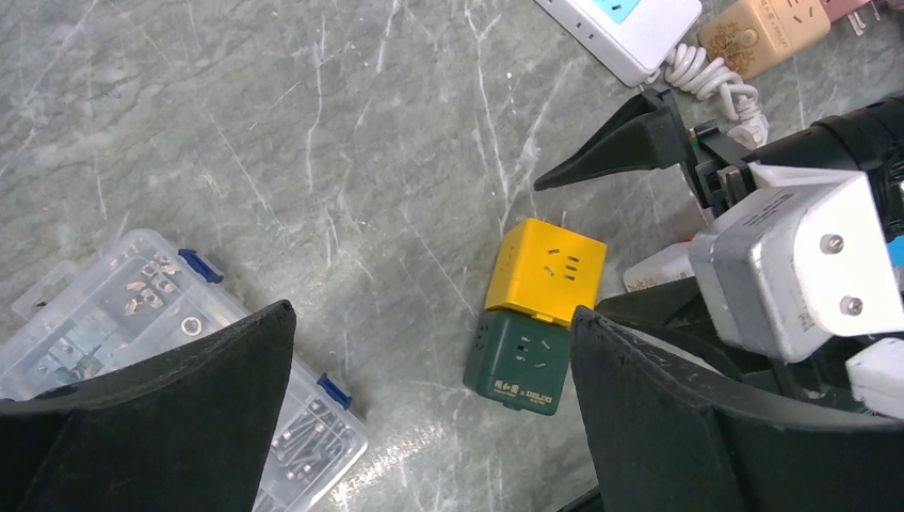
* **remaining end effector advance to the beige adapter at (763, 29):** 0.26 meters
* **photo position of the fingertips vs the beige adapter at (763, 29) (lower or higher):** lower
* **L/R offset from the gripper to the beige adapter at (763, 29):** right 0.23 meters
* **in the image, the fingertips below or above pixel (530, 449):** above
